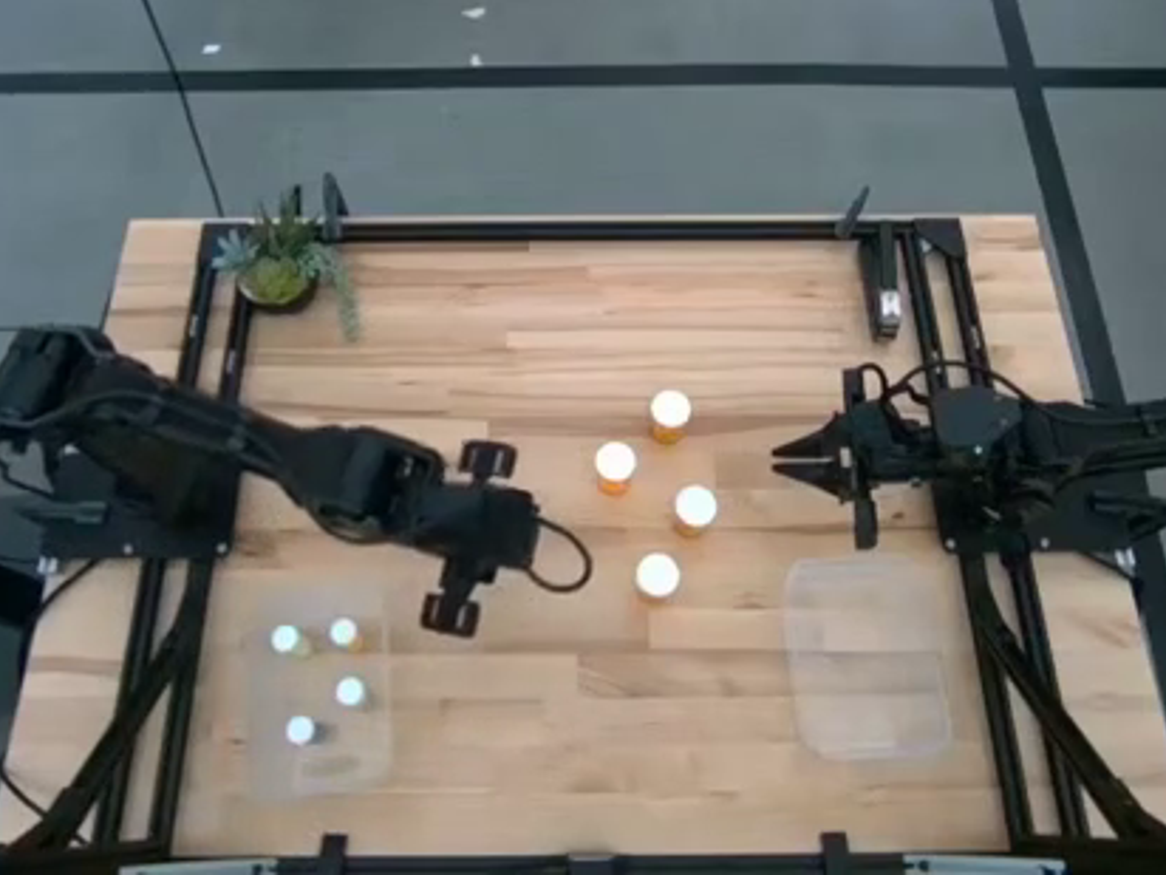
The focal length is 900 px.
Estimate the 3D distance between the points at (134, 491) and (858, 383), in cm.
73.2
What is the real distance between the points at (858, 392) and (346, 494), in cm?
52.8
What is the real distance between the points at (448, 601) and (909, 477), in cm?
46.3
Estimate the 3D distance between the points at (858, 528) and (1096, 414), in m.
0.249
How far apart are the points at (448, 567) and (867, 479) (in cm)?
42.0
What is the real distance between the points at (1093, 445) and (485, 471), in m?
0.568
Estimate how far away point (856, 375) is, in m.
0.934
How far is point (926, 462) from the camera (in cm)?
87.7
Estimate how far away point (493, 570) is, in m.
0.839
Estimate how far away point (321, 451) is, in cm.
68.7
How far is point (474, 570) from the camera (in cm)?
82.7
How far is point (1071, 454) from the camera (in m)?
0.839
